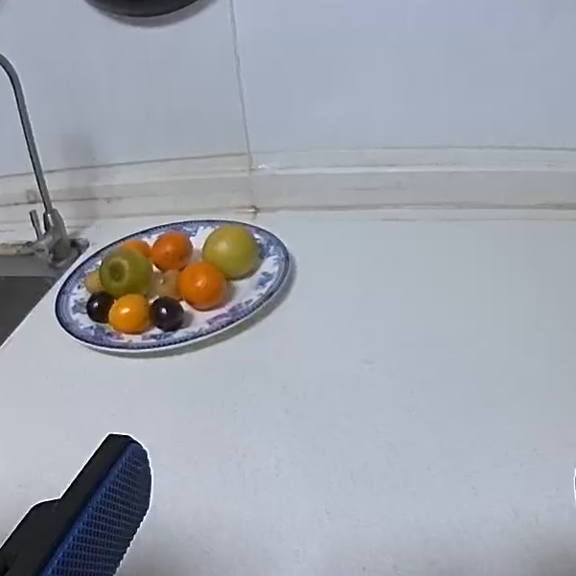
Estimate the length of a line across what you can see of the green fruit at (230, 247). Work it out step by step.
Physical span: about 5.0 cm
Opposite edges: (211, 233), (257, 268)
Apparent span = sqrt((257 - 211)^2 + (268 - 233)^2) = 58 px
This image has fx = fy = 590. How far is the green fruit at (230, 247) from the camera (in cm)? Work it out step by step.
Distance = focal length * physical span / apparent span = 590 * 5.0 / 58 = 50.9 cm
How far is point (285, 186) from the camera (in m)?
0.63
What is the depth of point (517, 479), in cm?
31.4
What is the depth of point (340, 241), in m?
0.57
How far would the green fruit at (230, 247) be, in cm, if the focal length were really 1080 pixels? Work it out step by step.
Distance = focal length * physical span / apparent span = 1080 * 5.0 / 58 = 93.1 cm
